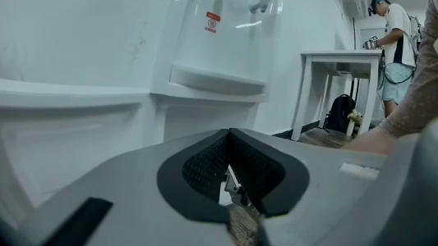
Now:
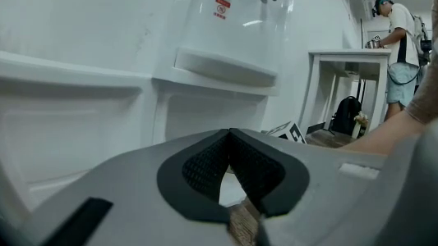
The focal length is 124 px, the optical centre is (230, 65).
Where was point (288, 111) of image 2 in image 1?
[280, 112]
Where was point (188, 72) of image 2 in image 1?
[183, 86]
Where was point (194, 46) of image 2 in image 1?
[187, 60]
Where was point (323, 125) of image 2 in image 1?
[317, 123]
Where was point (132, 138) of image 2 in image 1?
[134, 147]
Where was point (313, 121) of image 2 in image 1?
[307, 120]
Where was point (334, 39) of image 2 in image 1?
[327, 39]
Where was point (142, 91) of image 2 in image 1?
[141, 105]
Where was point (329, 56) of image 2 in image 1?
[321, 57]
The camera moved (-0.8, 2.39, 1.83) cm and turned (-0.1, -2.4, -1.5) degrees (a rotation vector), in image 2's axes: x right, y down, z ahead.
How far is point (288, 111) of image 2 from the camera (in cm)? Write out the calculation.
Match in image 1: (280, 112)
Lens distortion: too large to triangulate
Estimated depth ≈ 83.2 cm
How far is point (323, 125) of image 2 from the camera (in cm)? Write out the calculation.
Match in image 1: (317, 123)
Lens distortion: too large to triangulate
Estimated depth ≈ 128.5 cm
